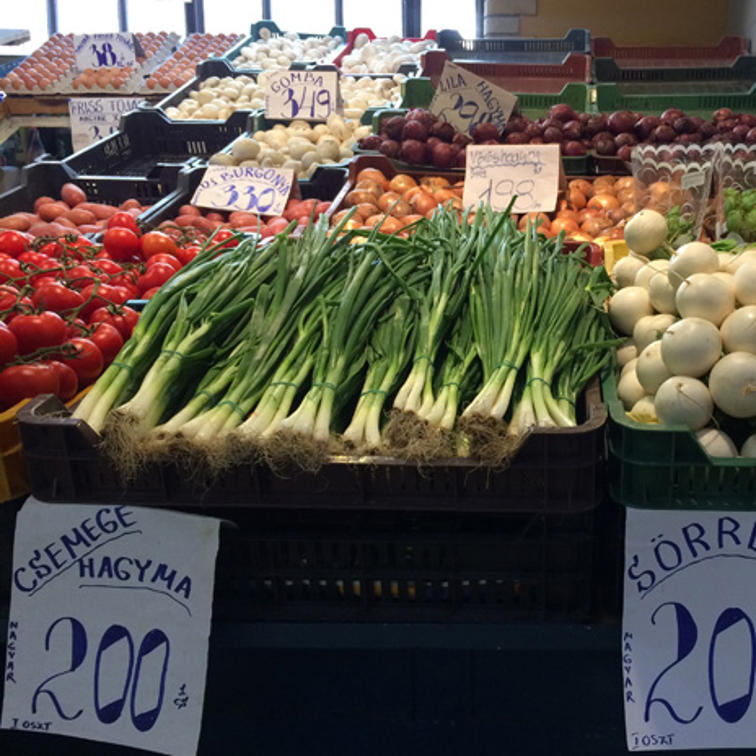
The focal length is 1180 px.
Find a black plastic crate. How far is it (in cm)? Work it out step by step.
Location: (336, 484)
Endpoints: (28, 470), (600, 479)
Size in the image = sqrt((600 - 28)**2 + (479 - 470)**2) = 572 px
Actual size ~ 65.3 cm
Distance = focal length * actual size / size in the image = 1180 * 65.3 / 572 = 134.7 cm
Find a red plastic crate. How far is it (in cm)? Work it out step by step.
Location: (517, 72)
Endpoints: (422, 67), (590, 77)
Size in the image = sqrt((590 - 422)**2 + (77 - 67)**2) = 168 px
Actual size ~ 50.8 cm
Distance = focal length * actual size / size in the image = 1180 * 50.8 / 168 = 356.8 cm
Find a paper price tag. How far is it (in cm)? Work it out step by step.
Location: (727, 629)
Endpoints: (712, 747), (740, 514)
Size in the image = sqrt((740 - 712)**2 + (747 - 514)**2) = 235 px
Actual size ~ 27.2 cm
Distance = focal length * actual size / size in the image = 1180 * 27.2 / 235 = 136.6 cm
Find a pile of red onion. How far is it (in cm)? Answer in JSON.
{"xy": [593, 132], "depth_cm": 291.4}
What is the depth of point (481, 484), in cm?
133.6
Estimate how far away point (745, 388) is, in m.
1.35
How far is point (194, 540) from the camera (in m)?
1.37
